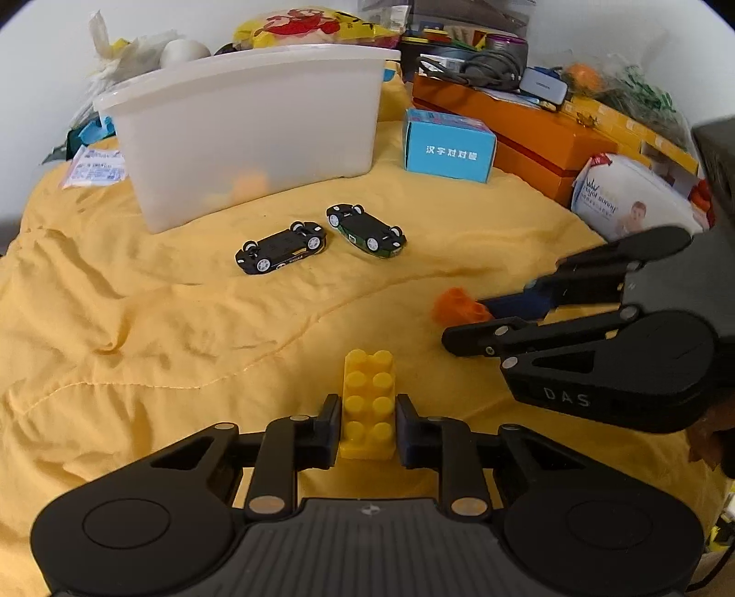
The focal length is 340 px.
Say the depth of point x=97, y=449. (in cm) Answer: Its depth is about 12.5cm.
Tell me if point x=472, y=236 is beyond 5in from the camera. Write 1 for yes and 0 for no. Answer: 1
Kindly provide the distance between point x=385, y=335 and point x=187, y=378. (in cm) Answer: The distance is about 11.1cm.
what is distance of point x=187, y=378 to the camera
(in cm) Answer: Somewhere near 16.2cm.
